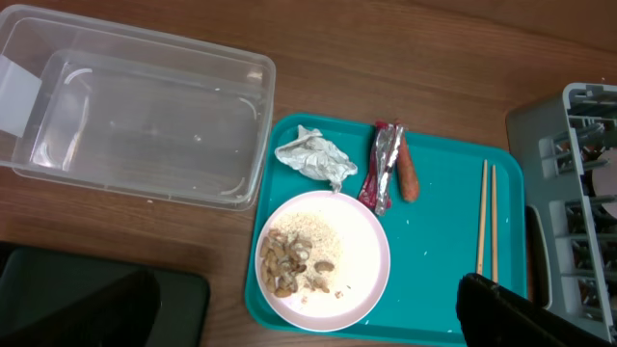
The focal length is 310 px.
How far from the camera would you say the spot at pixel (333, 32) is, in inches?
About 20.7 inches.

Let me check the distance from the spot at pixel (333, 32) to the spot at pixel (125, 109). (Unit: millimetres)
About 345 millimetres.

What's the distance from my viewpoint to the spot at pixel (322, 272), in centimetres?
About 43.2 centimetres.

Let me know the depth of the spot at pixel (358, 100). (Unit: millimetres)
About 506 millimetres.

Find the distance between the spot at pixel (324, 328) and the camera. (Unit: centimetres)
About 41.0 centimetres.

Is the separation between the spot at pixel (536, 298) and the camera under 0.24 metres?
Nope.

